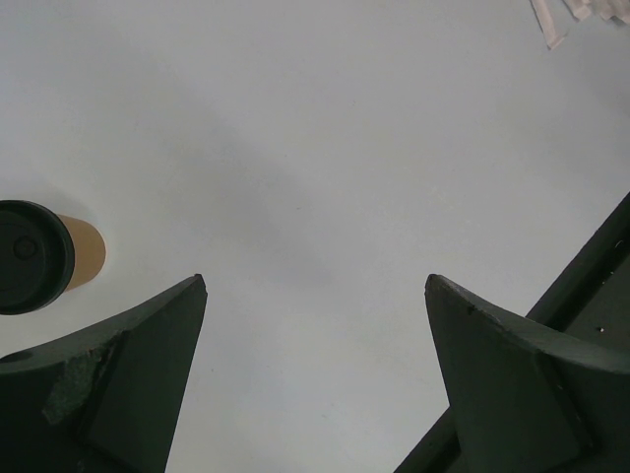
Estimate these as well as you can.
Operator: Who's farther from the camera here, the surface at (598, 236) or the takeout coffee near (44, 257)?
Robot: Of the surface at (598, 236) and the takeout coffee near (44, 257), the one with the larger depth is the surface at (598, 236).
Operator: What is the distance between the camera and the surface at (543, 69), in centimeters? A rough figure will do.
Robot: From where the picture was taken, the surface at (543, 69) is about 41 centimeters away.
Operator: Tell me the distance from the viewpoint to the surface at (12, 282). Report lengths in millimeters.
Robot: From where the picture was taken, the surface at (12, 282) is about 283 millimeters away.
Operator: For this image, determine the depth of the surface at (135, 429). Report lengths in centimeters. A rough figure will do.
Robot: The z-distance from the camera to the surface at (135, 429) is 9 centimeters.
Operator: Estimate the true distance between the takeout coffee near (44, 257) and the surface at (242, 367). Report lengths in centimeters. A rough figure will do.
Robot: From the takeout coffee near (44, 257) to the surface at (242, 367) it is 20 centimeters.
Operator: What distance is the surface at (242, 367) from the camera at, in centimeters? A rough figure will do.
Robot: In camera coordinates, the surface at (242, 367) has a depth of 39 centimeters.
